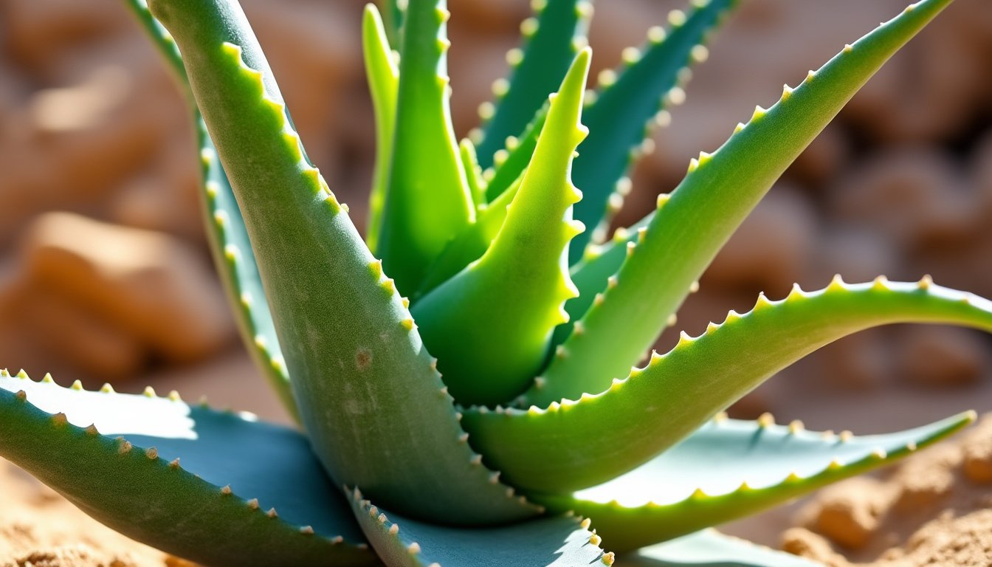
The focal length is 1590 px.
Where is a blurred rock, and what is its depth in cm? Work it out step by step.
Position in the image: (132, 282)
Opposite edges: (29, 230), (231, 334)
Apparent span = √((231 − 29)² + (334 − 230)²) = 227 px
Actual span ≈ 17.4 cm
Distance = focal length × actual span / apparent span = 1590 × 17.4 / 227 = 121.9 cm
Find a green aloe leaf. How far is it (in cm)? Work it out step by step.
Position in the image: (734, 475)
Opposite edges: (550, 507), (972, 418)
Apparent span = √((972 − 550)² + (507 − 418)²) = 431 px
Actual span ≈ 21.6 cm
Distance = focal length × actual span / apparent span = 1590 × 21.6 / 431 = 79.7 cm
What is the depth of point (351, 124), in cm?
131.3
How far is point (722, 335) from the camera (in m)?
0.712
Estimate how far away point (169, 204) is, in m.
1.255
